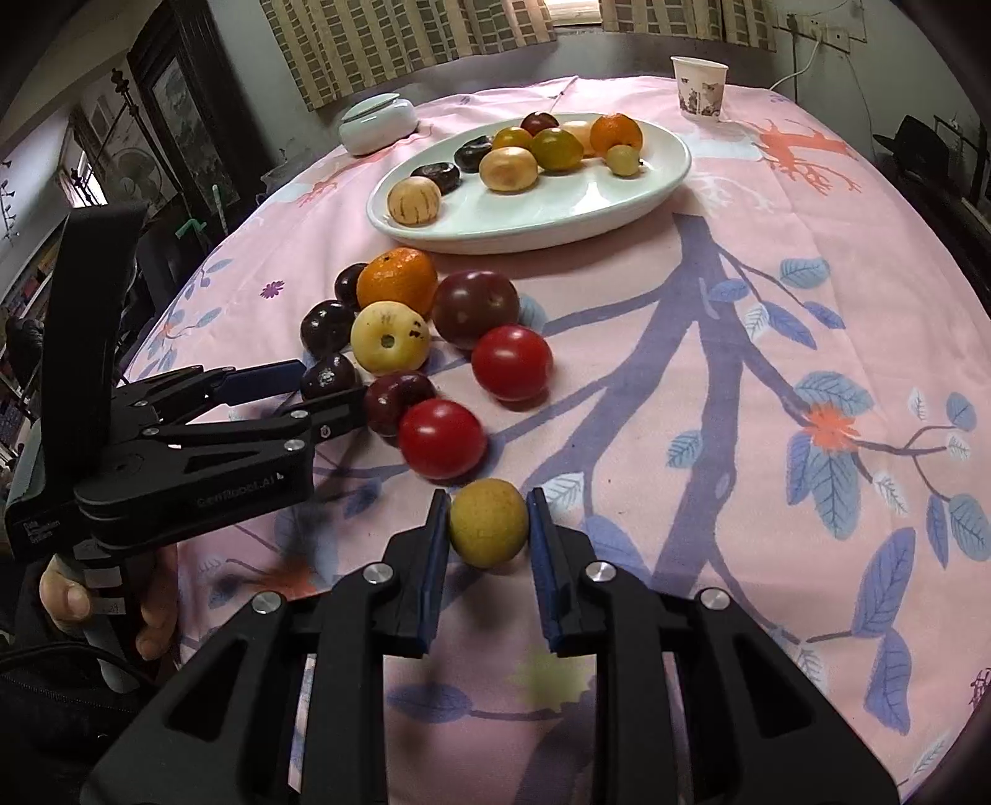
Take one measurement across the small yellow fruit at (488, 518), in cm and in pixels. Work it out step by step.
Physical size: about 2.8 cm
Edge pixels: (488, 477), (488, 569)
Size in pixels = 569 - 477 = 92 px
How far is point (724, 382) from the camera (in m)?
0.139
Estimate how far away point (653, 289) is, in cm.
18.0
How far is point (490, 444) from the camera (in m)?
0.154
